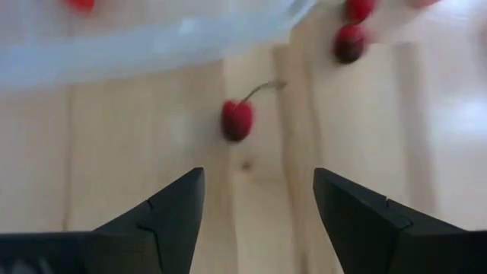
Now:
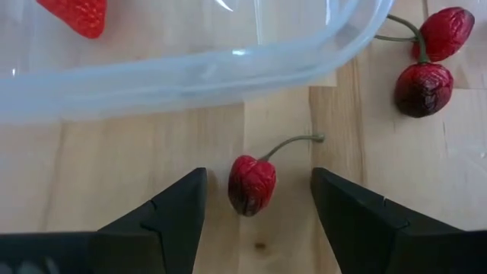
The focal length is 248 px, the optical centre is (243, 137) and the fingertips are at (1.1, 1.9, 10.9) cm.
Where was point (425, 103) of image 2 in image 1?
[351, 53]
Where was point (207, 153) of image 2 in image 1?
[199, 102]
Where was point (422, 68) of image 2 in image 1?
[348, 29]
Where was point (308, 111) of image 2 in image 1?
[272, 65]
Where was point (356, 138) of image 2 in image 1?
[307, 82]
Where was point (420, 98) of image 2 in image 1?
[348, 50]
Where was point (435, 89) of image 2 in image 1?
[357, 43]
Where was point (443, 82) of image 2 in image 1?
[362, 38]
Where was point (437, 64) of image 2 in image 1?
[357, 25]
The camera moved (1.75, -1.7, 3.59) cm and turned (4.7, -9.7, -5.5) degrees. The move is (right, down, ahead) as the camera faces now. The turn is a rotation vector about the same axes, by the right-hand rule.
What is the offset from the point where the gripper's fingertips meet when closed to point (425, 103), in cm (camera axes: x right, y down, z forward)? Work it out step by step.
Same point in image 1: (351, 53)
Lens distortion: small
With the camera's turn undone = (351, 53) rotated by (-4.7, 9.7, 5.5) degrees = (410, 82)
Disparity in y = 82 - 103 = -21 px
Pixels from centre = 82 - 137 = -55 px
Depth = (focal length * move down - pixels from centre * move ahead) / disparity = (248 * (-1.7) - (-55) * 3.59) / (-21) = (-421.6 - (-197.45)) / (-21) = -224.15 / (-21) = 10.7 cm
Right of the camera ~ 8.0 cm
Down from the camera ~ -1.5 cm
Offset = (right, down, depth) - fingertips = (8.0, -1.5, 10.7) - (1.1, 1.9, 10.9) = (6.9, -3.4, -0.2) cm
Between the fingers? no
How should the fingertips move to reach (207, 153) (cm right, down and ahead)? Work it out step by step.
Same point in image 1: (199, 102)
Lens distortion: small
With the camera's turn undone = (199, 102) rotated by (-4.7, 9.7, 5.5) degrees = (244, 121)
Disparity in x = 244 - 207 = 37 px
Pixels from centre = 244 - 243 = 1 px
Depth = (focal length * move right - pixels from centre * move ahead) / disparity = (248 * 1.75 - 1 * 3.59) / 37 = (434 - 3.59) / 37 = 430.41 / 37 = 11.6 cm
Right of the camera = (x - centre x) * depth / focal length = (207 - 243) * 11.6 / 248 = -1.7 cm
Down from the camera = (y - centre y) * depth / focal length = (153 - 137) * 11.6 / 248 = 0.7 cm
Offset = (right, down, depth) - fingertips = (-1.7, 0.7, 11.6) - (1.1, 1.9, 10.9) = (-2.8, -1.2, 0.7) cm
Between the fingers? maybe
